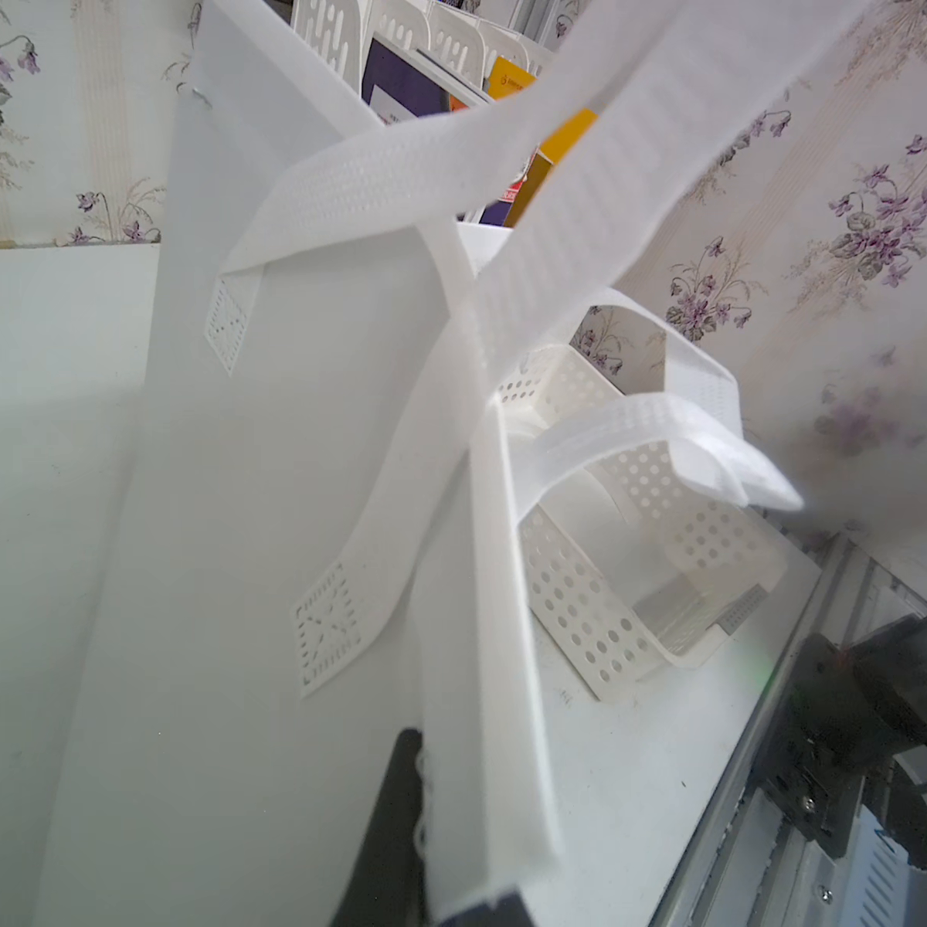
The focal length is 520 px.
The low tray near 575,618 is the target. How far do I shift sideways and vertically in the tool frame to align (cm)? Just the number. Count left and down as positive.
(-10.5, 18.5)
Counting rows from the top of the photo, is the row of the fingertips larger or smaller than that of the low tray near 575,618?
larger
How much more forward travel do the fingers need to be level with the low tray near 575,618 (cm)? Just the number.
23.0
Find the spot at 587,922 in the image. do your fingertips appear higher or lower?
higher
